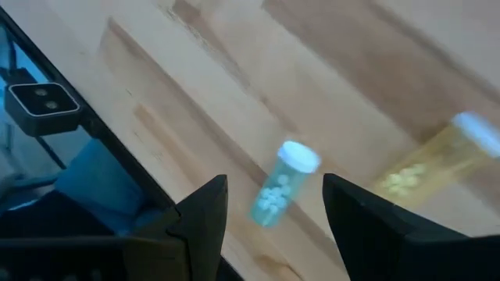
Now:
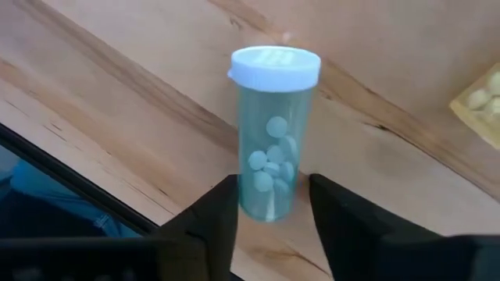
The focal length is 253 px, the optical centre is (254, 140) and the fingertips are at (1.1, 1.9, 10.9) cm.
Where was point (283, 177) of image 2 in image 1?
[276, 204]
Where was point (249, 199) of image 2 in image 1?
[258, 214]
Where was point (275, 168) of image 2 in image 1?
[273, 199]
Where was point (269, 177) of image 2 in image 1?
[268, 203]
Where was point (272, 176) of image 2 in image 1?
[270, 203]
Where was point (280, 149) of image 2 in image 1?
[280, 190]
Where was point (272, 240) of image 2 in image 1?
[273, 252]
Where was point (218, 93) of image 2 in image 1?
[268, 159]
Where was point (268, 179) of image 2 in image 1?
[267, 204]
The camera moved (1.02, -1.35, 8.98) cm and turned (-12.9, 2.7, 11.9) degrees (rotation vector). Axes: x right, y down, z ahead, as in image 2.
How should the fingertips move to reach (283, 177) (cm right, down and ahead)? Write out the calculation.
Same point in image 1: (276, 204)
Lens distortion: small
With the camera's turn undone = (276, 204) rotated by (12.9, -2.7, -11.9) degrees = (270, 142)
Parallax in y = 142 - 177 = -35 px
Pixels from centre = 142 - 140 = 2 px
Depth = (focal length * move down - pixels from centre * move ahead) / parallax = (253 * (-1.35) - 2 * 8.98) / (-35) = (-341.55 - 17.96) / (-35) = -359.51 / (-35) = 10.3 cm
Right of the camera = (x - centre x) * depth / focal length = (283 - 254) * 10.3 / 253 = 1.2 cm
Down from the camera = (y - centre y) * depth / focal length = (177 - 140) * 10.3 / 253 = 1.5 cm
From the fingertips = (right, down, depth) - fingertips = (1.2, 1.5, 10.3) - (1.1, 1.9, 10.9) = (0.1, -0.4, -0.6) cm
If I closed now, would that point be between the fingertips? yes
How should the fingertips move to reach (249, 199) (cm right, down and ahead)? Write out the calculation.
Same point in image 1: (258, 214)
Lens distortion: small
With the camera's turn undone = (258, 214) rotated by (12.9, -2.7, -11.9) degrees = (255, 154)
Parallax in y = 154 - 199 = -45 px
Pixels from centre = 154 - 140 = 14 px
Depth = (focal length * move down - pixels from centre * move ahead) / parallax = (253 * (-1.35) - 14 * 8.98) / (-45) = (-341.55 - 125.72) / (-45) = -467.27 / (-45) = 10.4 cm
Right of the camera = (x - centre x) * depth / focal length = (249 - 254) * 10.4 / 253 = -0.2 cm
Down from the camera = (y - centre y) * depth / focal length = (199 - 140) * 10.4 / 253 = 2.4 cm
From the fingertips = (right, down, depth) - fingertips = (-0.2, 2.4, 10.4) - (1.1, 1.9, 10.9) = (-1.3, 0.5, -0.5) cm
If I closed now, would that point be between the fingertips? yes
